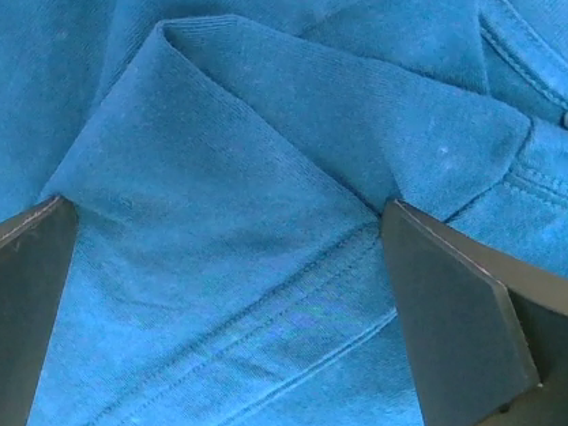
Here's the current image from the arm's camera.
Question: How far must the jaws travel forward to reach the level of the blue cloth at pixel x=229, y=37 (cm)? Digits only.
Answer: 2.2

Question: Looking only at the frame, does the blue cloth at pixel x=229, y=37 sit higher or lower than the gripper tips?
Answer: higher

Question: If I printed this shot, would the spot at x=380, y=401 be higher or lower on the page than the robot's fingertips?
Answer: lower

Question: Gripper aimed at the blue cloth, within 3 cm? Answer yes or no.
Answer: no

